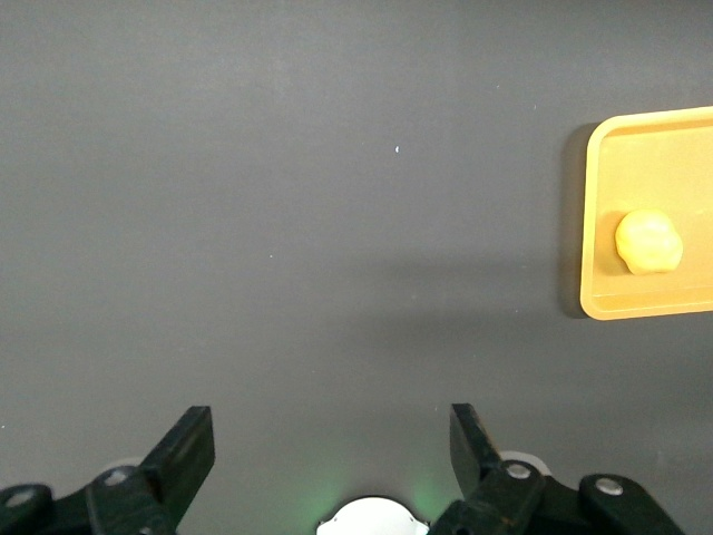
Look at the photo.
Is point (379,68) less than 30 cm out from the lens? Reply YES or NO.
NO
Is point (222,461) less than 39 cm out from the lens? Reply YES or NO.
NO
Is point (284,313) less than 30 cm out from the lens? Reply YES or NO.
NO
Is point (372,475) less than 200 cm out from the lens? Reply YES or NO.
YES
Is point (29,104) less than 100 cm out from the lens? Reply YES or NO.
YES
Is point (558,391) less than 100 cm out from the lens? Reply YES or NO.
YES
